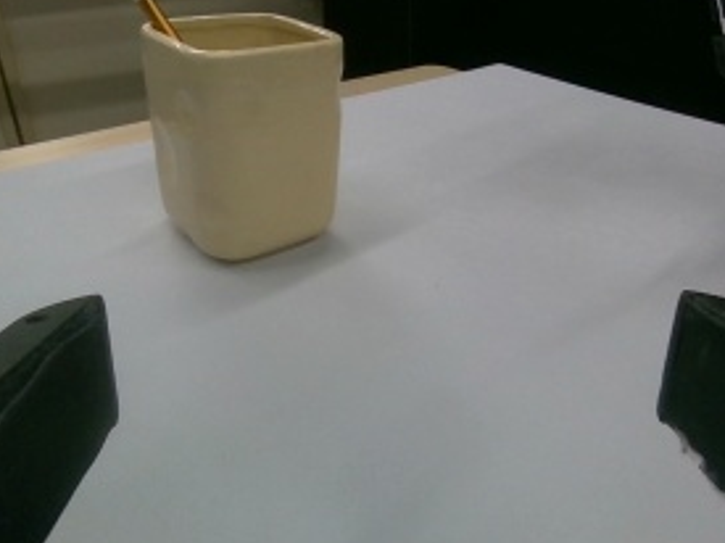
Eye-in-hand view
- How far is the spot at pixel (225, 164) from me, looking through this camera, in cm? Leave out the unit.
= 26.6
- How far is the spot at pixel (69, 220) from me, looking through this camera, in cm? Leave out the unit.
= 33.2
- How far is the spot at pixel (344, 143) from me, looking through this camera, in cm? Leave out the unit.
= 45.9
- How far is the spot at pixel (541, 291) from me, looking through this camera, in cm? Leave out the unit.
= 30.3
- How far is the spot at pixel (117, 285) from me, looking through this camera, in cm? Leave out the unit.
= 28.2
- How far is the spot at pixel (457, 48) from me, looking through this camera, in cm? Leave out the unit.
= 142.9
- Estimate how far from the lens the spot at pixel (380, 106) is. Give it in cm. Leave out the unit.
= 53.8
